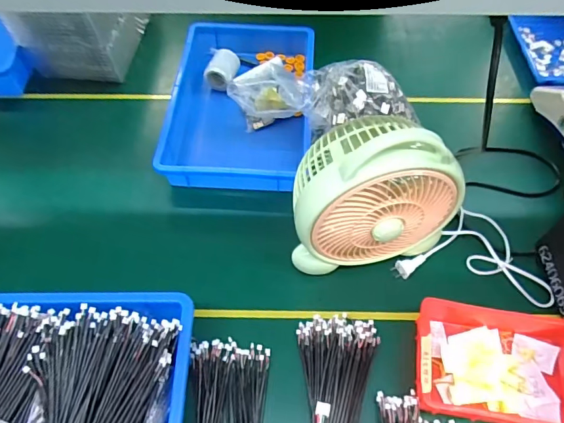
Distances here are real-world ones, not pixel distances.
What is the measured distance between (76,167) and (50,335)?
1.177 feet

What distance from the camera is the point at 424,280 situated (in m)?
0.637

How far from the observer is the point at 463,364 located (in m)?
0.550

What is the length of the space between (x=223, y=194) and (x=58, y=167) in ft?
0.965

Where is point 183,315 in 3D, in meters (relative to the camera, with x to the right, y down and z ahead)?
(-0.119, 0.126, 0.522)

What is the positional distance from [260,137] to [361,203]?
33.4 cm

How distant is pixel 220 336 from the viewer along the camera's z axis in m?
0.572

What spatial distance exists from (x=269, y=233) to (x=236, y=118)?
222 mm

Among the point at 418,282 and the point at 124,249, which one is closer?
the point at 418,282

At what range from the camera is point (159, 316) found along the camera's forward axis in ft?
1.660

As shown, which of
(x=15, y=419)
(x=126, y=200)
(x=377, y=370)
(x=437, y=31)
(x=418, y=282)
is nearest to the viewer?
(x=15, y=419)

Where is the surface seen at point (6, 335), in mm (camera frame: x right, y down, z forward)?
(-303, 137, 475)

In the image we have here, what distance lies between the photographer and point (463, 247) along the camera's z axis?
0.647 m

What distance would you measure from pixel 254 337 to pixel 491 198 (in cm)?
47.7

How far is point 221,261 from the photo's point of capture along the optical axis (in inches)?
29.82

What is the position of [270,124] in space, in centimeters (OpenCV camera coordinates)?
(-2.1, -15.8, 78.3)

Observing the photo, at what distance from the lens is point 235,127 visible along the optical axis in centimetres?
78.6

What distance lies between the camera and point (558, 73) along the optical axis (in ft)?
2.830

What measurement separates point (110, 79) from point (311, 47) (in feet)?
1.291

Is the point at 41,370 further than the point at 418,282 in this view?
No

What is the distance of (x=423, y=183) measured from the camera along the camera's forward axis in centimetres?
49.4

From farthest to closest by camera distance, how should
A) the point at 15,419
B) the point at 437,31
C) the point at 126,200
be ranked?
the point at 437,31
the point at 126,200
the point at 15,419

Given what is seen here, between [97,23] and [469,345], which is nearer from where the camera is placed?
[469,345]
